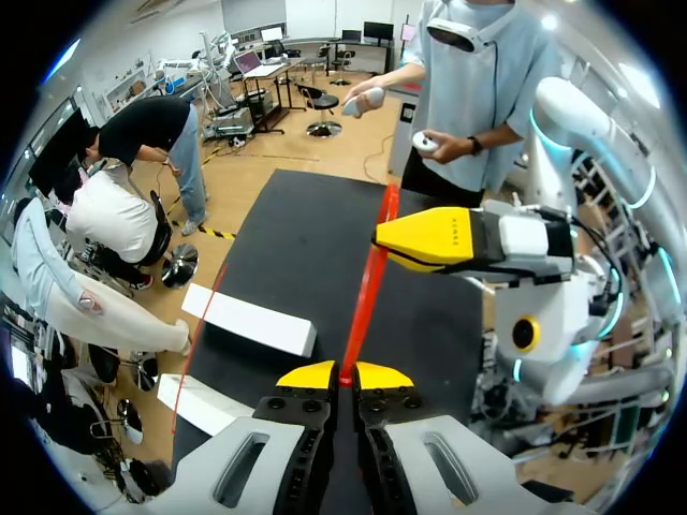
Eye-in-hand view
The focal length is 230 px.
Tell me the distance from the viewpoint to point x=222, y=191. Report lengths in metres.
~1.7 m
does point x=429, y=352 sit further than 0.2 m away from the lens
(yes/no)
yes
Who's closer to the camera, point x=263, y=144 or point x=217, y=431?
point x=217, y=431
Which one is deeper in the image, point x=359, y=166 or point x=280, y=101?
point x=280, y=101
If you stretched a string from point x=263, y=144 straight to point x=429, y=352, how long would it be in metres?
~2.4 m
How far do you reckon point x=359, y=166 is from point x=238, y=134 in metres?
~1.5 m
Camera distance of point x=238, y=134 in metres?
~2.0 m
